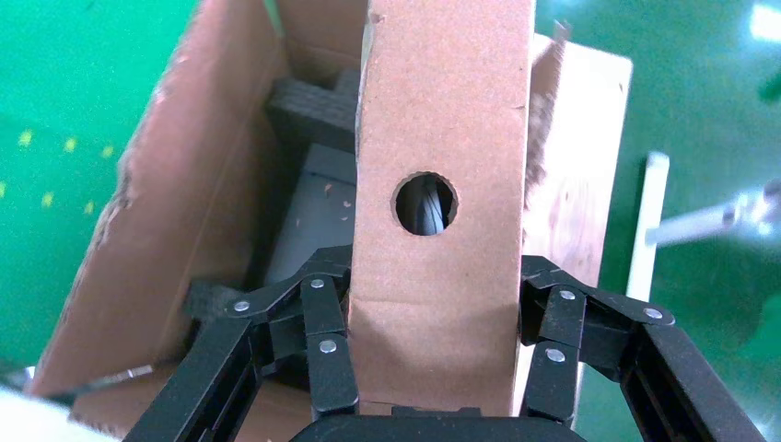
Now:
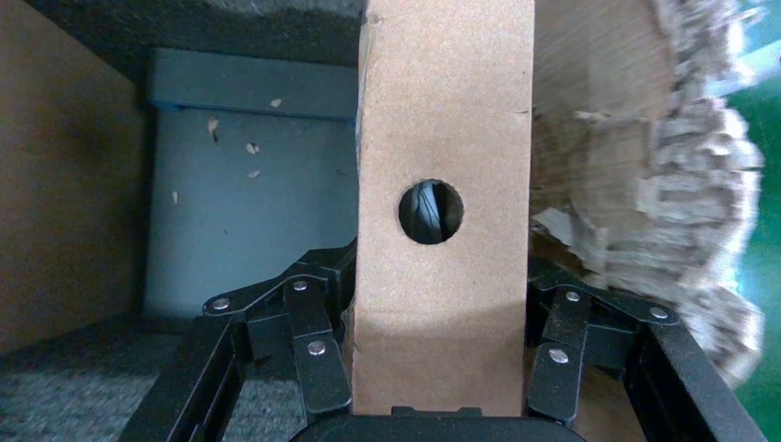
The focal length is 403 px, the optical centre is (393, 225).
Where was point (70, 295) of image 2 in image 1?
[231, 263]
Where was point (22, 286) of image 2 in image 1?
[220, 250]
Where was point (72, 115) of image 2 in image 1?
[261, 169]
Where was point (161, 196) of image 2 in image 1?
[289, 220]
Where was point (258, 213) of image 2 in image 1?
[341, 241]
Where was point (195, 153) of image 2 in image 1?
[314, 200]
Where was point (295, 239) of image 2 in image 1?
hidden
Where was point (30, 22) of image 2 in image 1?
[263, 124]
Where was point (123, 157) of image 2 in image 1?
[274, 194]
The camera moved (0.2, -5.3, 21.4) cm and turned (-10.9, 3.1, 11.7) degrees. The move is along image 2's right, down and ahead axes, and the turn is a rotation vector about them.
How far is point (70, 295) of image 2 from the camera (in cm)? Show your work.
Same point in image 1: (231, 263)
Lens distortion: small
With the camera's turn undone = (231, 263) rotated by (10.9, -3.1, -11.7) degrees = (210, 222)
Parallax in x = 210 - 70 = 140 px
Pixels from centre = 210 - 393 = -183 px
Depth = (focal length * move right - pixels from centre * move ahead) / parallax = (403 * 0.2 - (-183) * 21.4) / 140 = (80.6 - (-3916.2)) / 140 = 3996.8 / 140 = 28.5 cm
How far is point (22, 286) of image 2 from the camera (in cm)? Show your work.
Same point in image 1: (220, 250)
Lens distortion: small
With the camera's turn undone = (220, 250) rotated by (10.9, -3.1, -11.7) degrees = (195, 211)
Parallax in x = 195 - 22 = 173 px
Pixels from centre = 195 - 393 = -198 px
Depth = (focal length * move right - pixels from centre * move ahead) / parallax = (403 * 0.2 - (-198) * 21.4) / 173 = (80.6 - (-4237.2)) / 173 = 4317.8 / 173 = 25.0 cm
